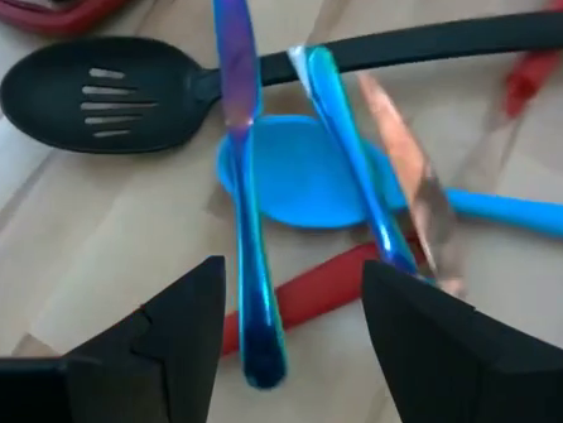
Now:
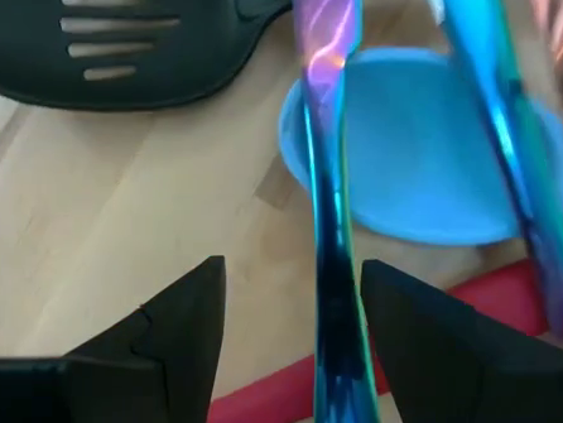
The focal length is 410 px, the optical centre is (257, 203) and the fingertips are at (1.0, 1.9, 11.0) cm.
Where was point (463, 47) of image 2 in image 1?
[326, 113]
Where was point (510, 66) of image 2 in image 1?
[352, 123]
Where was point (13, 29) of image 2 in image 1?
[54, 102]
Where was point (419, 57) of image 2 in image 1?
[299, 120]
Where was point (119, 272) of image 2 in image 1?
[112, 263]
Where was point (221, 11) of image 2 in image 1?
[183, 98]
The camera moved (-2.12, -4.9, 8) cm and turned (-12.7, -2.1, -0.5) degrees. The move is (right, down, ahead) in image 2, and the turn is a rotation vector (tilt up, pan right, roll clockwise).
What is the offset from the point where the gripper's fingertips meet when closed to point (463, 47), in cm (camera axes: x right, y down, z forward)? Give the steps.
Same point in image 1: (326, 113)
Lens distortion: small
Corrected for the turn = (326, 113) rotated by (12.7, 2.1, 0.5) degrees = (349, 11)
Shift in x = 349 - 463 = -114 px
Pixels from centre = 349 - 257 = 92 px
Depth = (focal length * move right - pixels from centre * move ahead) / shift = (410 * (-2.12) - 92 * 8) / (-114) = (-869.2 - 736) / (-114) = -1605.2 / (-114) = 14.1 cm
Right of the camera = (x - centre x) * depth / focal length = (463 - 257) * 14.1 / 410 = 7.1 cm
Down from the camera = (y - centre y) * depth / focal length = (47 - 203) * 14.1 / 410 = -5.4 cm
From the fingertips = (right, down, depth) - fingertips = (7.1, -5.4, 14.1) - (1.0, 1.9, 11.0) = (6.1, -7.3, 3.1) cm
Would closing now pinch that exact spot? no
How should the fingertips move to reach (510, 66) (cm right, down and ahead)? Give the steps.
Same point in image 1: (352, 123)
Lens distortion: small
Corrected for the turn = (352, 123) rotated by (12.7, 2.1, 0.5) degrees = (377, 22)
Shift in x = 377 - 510 = -133 px
Pixels from centre = 377 - 257 = 120 px
Depth = (focal length * move right - pixels from centre * move ahead) / shift = (410 * (-2.12) - 120 * 8) / (-133) = (-869.2 - 960) / (-133) = -1829.2 / (-133) = 13.8 cm
Right of the camera = (x - centre x) * depth / focal length = (510 - 257) * 13.8 / 410 = 8.5 cm
Down from the camera = (y - centre y) * depth / focal length = (66 - 203) * 13.8 / 410 = -4.6 cm
From the fingertips = (right, down, depth) - fingertips = (8.5, -4.6, 13.8) - (1.0, 1.9, 11.0) = (7.5, -6.5, 2.8) cm
Would closing now pinch that exact spot? no
